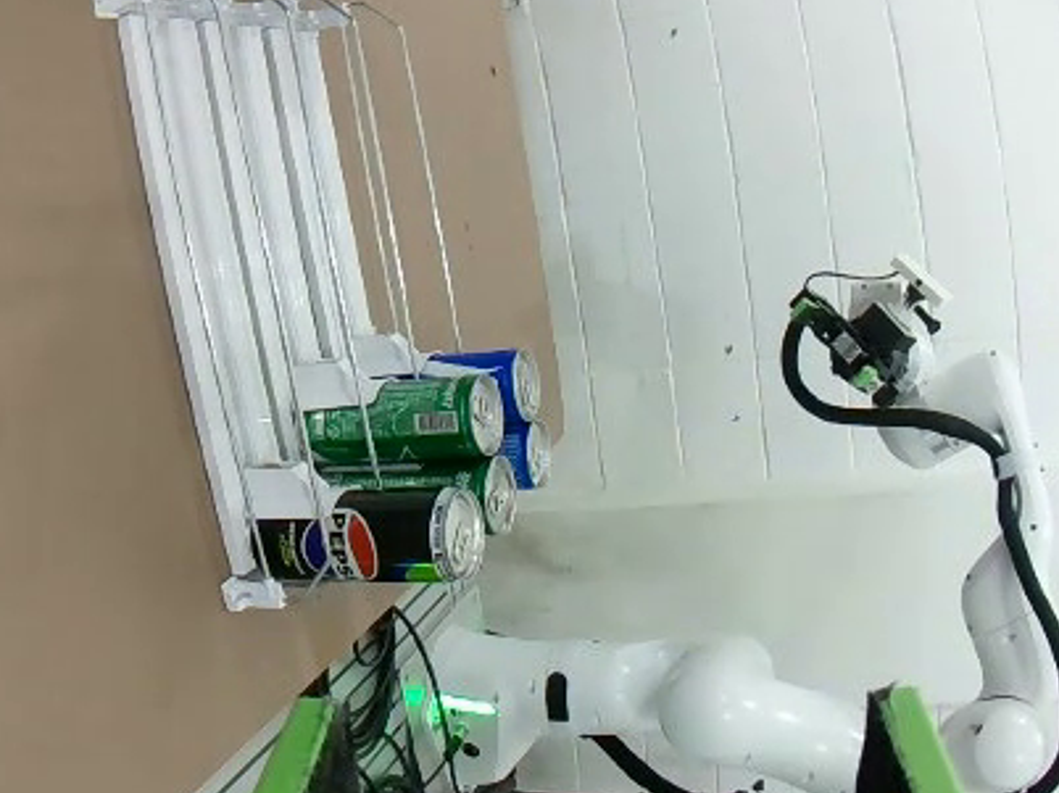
* **measured depth of the rack @ [233, 104]:** 23 in
* **measured depth of the black can @ [391, 536]:** 21 in
* **the black can @ [391, 536] span:** 5 in
* **the black can @ [391, 536] width:** 2 in
